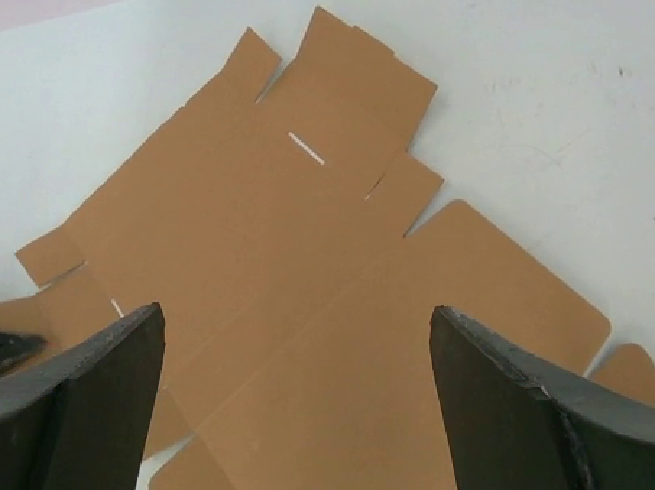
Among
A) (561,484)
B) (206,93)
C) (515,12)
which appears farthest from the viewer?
(206,93)

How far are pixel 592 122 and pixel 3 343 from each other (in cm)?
56.3

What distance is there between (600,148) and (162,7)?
1.823 ft

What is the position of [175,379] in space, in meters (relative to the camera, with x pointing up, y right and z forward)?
(-0.125, -0.142, 0.520)

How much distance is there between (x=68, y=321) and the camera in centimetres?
57.3

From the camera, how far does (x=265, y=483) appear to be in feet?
1.510

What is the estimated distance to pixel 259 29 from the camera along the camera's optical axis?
665mm

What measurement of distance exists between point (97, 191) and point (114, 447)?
58.1 cm

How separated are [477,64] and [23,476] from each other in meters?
0.561

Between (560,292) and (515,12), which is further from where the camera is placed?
(515,12)

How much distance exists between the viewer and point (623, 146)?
0.488m

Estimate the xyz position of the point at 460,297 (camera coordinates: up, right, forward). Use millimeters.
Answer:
(-42, 109, 475)

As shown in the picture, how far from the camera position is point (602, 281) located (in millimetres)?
453

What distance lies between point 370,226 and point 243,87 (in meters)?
0.234

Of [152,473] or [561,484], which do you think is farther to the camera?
[152,473]

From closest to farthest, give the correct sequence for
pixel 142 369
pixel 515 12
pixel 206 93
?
1. pixel 142 369
2. pixel 515 12
3. pixel 206 93

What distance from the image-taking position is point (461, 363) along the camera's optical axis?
123 mm

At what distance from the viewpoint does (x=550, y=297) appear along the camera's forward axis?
456mm

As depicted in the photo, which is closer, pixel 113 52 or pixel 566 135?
pixel 566 135

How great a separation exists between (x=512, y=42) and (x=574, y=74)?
69mm

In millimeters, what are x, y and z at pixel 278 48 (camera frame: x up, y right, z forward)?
(224, -57, 645)

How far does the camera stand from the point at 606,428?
7.1 centimetres

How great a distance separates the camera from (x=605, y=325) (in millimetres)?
437
